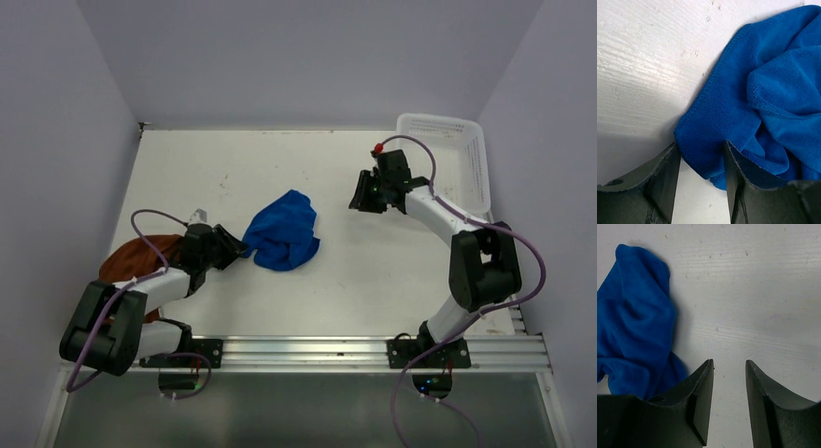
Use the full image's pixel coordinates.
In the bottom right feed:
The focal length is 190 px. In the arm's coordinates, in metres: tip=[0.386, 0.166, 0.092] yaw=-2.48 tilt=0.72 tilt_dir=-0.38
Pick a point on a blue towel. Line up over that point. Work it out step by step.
Blue towel: at (631, 333)
Spot straight below the gripper: (757, 340)
Offset right in the image ≈ -0.151 m
Offset up in the image ≈ 0.003 m
Image right, in the arm's axes = (cos(yaw), sin(yaw)) = (cos(-2.48), sin(-2.48)) = (-0.789, -0.614)
Image up, in the arm's axes = (-sin(yaw), cos(yaw)) = (0.614, -0.789)
Move = offset right × image right + offset up × image up = -0.151 × (-0.789, -0.614) + 0.003 × (0.614, -0.789) = (0.121, 0.090) m
Target = tip + move = (0.386, 0.166) + (0.121, 0.090) = (0.507, 0.256) m
Length of the move = √(0.121² + 0.090²) = 0.151 m
Lined up to begin with (within 0.02 m)? 0.151 ≥ 0.02, so no
